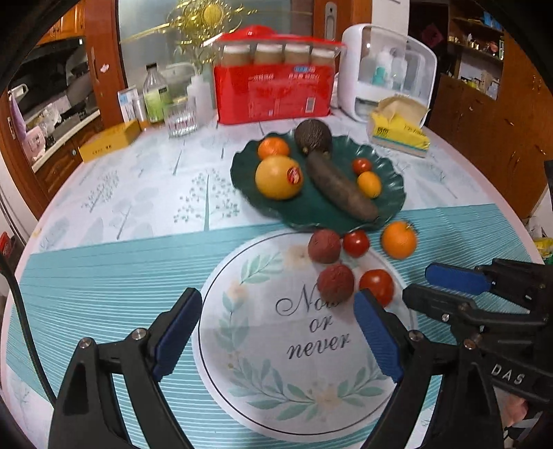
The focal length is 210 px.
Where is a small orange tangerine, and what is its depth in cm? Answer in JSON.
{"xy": [273, 147], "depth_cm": 28.3}
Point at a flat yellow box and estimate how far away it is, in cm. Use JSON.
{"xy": [111, 140], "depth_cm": 39.4}
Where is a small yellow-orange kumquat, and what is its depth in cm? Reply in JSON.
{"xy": [369, 184], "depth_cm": 24.5}
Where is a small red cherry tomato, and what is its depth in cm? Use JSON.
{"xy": [361, 166], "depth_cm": 27.9}
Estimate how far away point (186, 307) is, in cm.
9.2
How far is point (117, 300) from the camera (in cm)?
16.9
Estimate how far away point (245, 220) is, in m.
0.241
